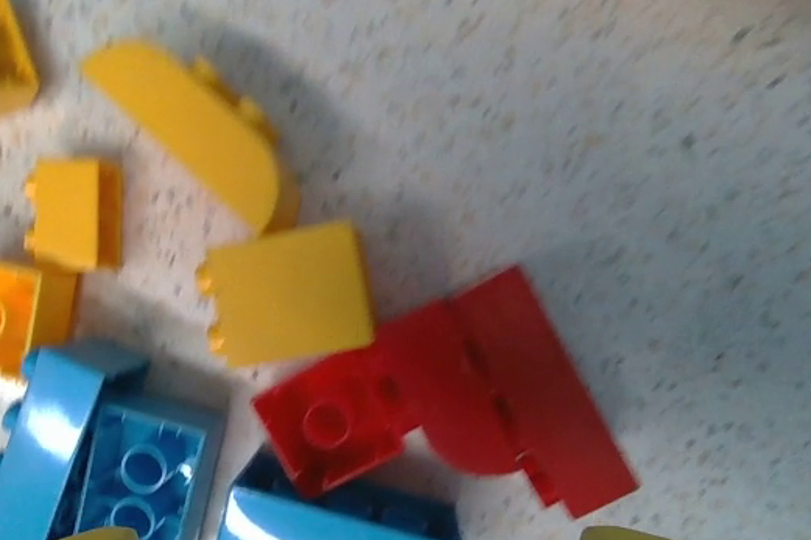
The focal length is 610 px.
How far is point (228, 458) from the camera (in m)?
0.190
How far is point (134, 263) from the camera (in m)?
0.188
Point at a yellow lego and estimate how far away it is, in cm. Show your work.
Pixel: (215, 129)
Endpoints: (118, 42), (298, 206)
Apparent size = √((298 − 118)² + (206 − 42)²) = 244 px
True size ≈ 6.0 cm
Depth = focal length × true size / apparent size = 610 × 6.0 / 244 = 15.0 cm
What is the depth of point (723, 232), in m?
0.173
